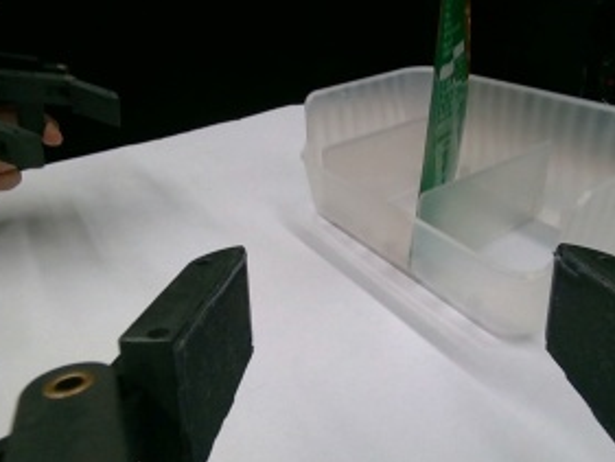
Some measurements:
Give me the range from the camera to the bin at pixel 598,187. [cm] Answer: about 19.6 cm
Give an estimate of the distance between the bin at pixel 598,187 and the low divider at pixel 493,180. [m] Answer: about 0.100 m
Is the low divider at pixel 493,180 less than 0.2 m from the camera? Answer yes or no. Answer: no
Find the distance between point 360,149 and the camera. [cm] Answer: about 36.1 cm
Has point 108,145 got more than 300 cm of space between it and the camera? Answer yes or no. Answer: no
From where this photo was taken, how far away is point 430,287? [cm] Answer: about 29.0 cm
